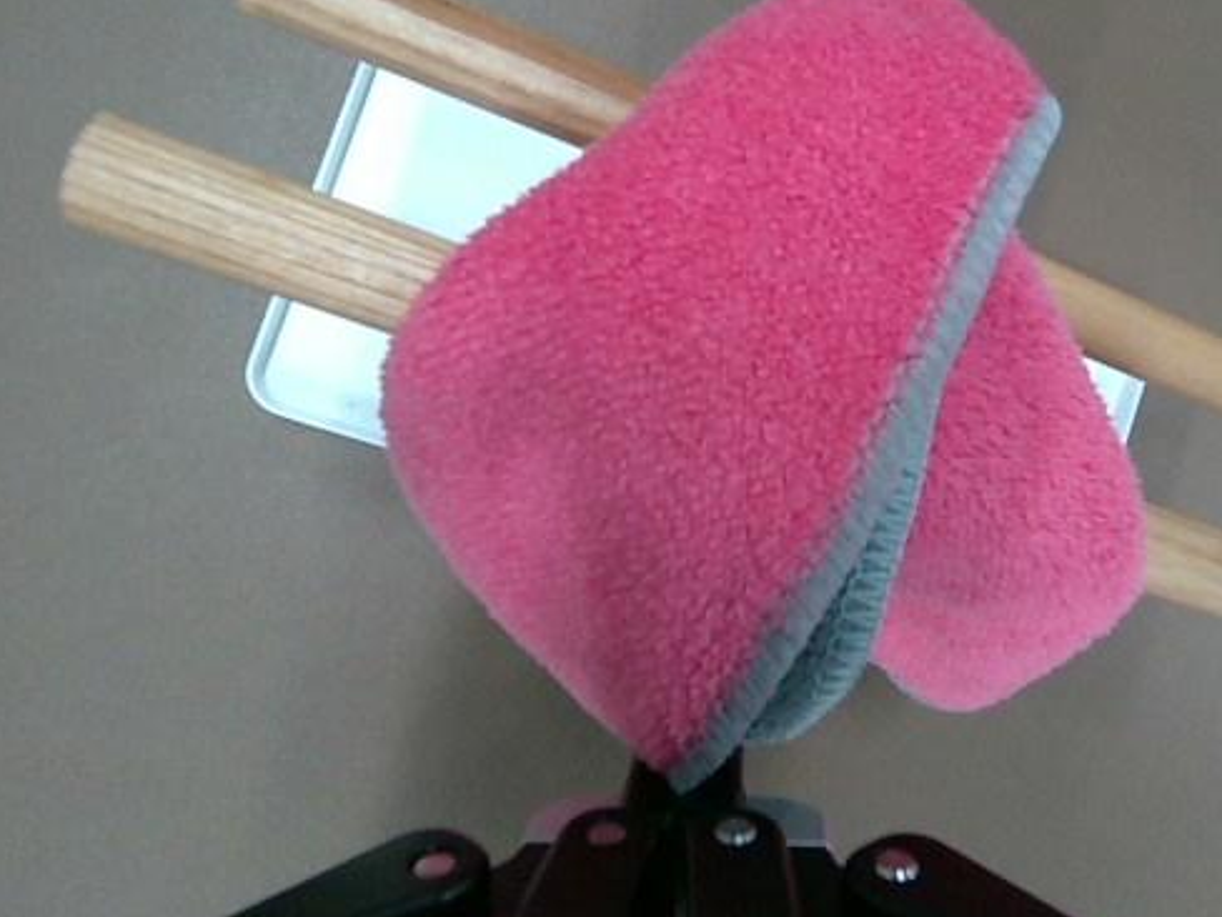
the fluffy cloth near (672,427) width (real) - 9.4 centimetres
